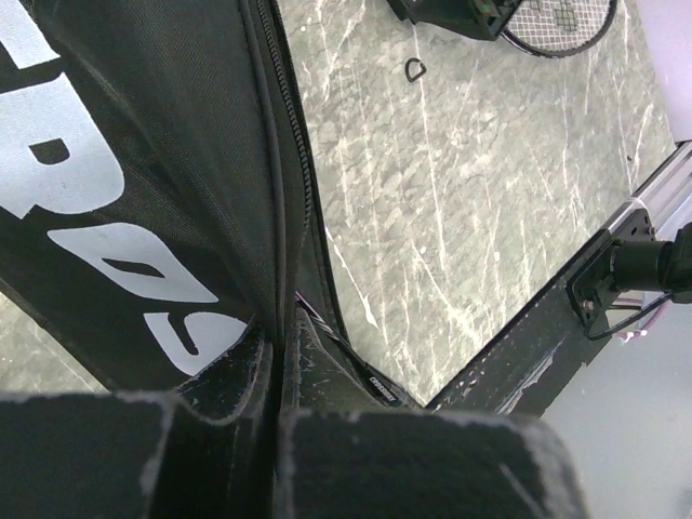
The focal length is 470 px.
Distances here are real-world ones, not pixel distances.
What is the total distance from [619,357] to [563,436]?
149mm

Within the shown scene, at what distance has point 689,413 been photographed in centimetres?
77.1

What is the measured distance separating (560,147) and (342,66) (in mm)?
317

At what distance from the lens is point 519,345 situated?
543 millimetres

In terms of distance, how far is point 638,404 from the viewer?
27.03 inches

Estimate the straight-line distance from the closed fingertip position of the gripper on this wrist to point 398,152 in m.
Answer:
0.329

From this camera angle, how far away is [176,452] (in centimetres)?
3.6

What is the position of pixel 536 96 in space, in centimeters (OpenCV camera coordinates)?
(22.0, -18.9, 55.9)

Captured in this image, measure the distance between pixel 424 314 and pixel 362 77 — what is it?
23.0 centimetres

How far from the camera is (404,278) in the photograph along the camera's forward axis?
45.3cm

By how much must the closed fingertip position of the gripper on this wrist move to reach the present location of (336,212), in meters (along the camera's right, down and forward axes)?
(0.010, -0.059, 0.262)

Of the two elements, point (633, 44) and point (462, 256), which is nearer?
point (462, 256)

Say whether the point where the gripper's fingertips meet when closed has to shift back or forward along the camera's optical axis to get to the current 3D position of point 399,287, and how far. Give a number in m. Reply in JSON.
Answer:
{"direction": "forward", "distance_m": 0.301}

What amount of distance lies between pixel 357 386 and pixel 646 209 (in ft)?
2.406

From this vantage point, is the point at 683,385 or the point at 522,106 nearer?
the point at 522,106

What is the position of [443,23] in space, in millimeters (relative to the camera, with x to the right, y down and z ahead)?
(80, -195, 392)

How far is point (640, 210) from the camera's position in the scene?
67.4cm

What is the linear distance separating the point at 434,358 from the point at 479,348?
66 millimetres

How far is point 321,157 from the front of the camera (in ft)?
1.312

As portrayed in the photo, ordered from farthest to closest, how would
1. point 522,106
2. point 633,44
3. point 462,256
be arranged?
1. point 633,44
2. point 522,106
3. point 462,256

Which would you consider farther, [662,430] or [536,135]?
[662,430]

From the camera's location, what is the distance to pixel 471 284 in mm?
502

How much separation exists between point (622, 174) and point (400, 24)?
0.402m

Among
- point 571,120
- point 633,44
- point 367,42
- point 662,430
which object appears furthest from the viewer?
point 662,430

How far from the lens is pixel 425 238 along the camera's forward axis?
0.466 m

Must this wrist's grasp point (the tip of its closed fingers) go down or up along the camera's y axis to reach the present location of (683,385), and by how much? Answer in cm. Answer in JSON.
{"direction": "down", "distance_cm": 17.7}

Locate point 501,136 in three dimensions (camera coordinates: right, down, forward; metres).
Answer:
(0.169, -0.134, 0.526)
